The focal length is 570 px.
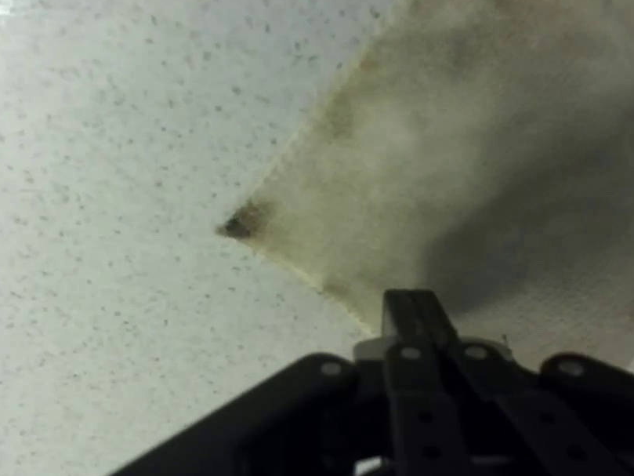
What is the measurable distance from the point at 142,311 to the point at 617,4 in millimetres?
177

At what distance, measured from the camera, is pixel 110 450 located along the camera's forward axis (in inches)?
9.86

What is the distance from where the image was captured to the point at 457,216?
0.603 feet

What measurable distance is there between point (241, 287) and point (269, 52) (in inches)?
3.26

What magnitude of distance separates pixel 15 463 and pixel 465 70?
0.819 ft

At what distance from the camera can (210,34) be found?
0.16 m

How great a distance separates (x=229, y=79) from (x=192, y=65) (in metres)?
0.01

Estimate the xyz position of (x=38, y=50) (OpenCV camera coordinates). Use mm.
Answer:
(-78, -53, 162)

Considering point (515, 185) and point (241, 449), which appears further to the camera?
point (515, 185)

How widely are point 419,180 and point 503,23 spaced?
49 mm

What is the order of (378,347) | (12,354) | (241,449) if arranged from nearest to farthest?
(241,449) < (378,347) < (12,354)

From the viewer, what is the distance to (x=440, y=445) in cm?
9.0

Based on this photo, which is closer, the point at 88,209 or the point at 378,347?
the point at 378,347

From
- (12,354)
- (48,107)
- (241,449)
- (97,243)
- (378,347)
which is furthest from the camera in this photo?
(12,354)

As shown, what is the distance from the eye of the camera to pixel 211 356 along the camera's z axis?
222 millimetres

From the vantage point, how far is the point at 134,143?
0.579 feet

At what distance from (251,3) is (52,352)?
0.15m

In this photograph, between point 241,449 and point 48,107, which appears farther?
point 48,107

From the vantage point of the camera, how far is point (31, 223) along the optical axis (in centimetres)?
19.1

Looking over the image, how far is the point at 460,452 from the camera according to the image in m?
0.09

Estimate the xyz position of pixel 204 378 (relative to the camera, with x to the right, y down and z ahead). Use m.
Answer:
(-0.045, 0.056, 0.228)

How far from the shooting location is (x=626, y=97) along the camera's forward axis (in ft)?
0.54

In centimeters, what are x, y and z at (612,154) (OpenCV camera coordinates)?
(8.7, -2.5, 17.3)
